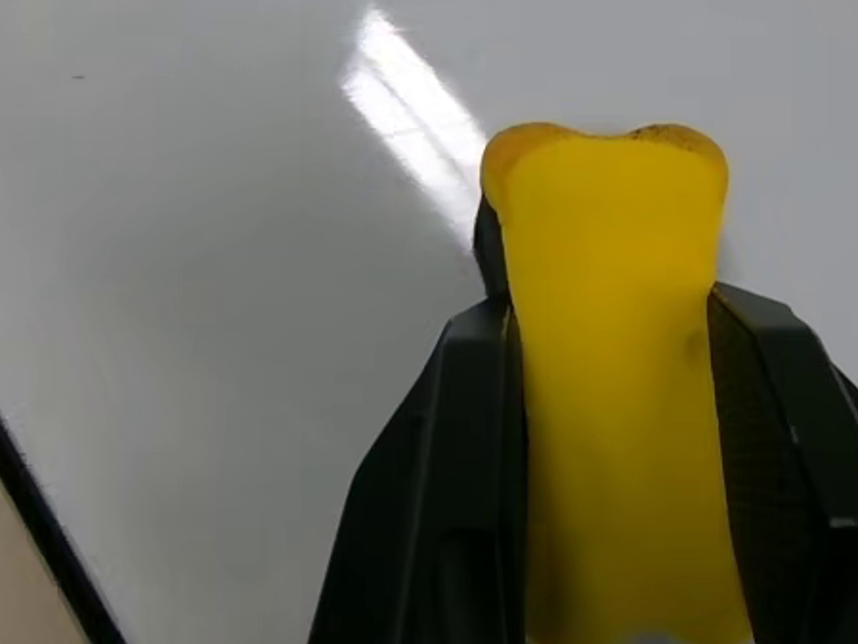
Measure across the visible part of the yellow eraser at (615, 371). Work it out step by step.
Real span ≈ 6.3 cm
Edge pixels: (604, 135), (629, 637)
Span in pixels = √((629 − 604)² + (637 − 135)²) = 503 px
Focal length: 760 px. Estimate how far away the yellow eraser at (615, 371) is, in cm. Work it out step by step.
Distance = focal length × real span ÷ span in pixels = 760 × 6.3 ÷ 503 = 9.5 cm
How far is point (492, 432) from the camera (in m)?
0.068
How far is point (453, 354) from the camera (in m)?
0.077
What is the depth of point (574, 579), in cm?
8.8
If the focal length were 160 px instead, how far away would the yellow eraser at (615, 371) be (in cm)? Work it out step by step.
Distance = focal length × real span ÷ span in pixels = 160 × 6.3 ÷ 503 = 2.0 cm
